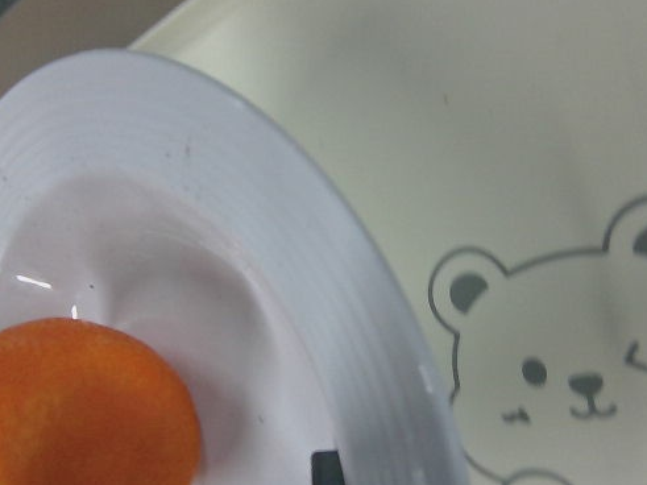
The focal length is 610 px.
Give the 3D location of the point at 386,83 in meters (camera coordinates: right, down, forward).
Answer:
(0.026, -0.065, 0.256)

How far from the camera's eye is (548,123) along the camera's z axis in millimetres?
221

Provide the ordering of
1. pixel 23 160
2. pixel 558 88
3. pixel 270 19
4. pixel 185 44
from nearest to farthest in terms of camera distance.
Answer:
1. pixel 23 160
2. pixel 558 88
3. pixel 270 19
4. pixel 185 44

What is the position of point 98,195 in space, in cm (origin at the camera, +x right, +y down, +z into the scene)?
(-5.9, -1.2, 15.9)

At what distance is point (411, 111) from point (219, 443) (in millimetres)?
149

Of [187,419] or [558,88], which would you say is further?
[558,88]

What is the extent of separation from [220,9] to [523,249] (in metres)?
0.187

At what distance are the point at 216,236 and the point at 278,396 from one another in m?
0.050

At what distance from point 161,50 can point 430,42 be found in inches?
6.20

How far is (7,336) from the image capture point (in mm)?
160

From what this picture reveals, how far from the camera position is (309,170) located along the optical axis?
0.365ft

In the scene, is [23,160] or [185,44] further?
[185,44]

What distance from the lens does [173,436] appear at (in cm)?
16.2

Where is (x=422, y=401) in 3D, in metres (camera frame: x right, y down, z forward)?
(0.017, 0.028, 0.106)

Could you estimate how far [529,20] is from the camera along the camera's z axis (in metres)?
0.223

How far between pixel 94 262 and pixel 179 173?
6.9 cm

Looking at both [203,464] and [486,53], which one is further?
[486,53]

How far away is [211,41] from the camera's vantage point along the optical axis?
31.4cm

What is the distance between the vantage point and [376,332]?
11.0cm

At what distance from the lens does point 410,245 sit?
256 millimetres

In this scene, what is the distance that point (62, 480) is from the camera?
138 mm

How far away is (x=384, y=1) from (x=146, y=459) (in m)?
0.197

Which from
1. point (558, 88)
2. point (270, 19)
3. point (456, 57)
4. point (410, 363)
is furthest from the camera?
point (270, 19)
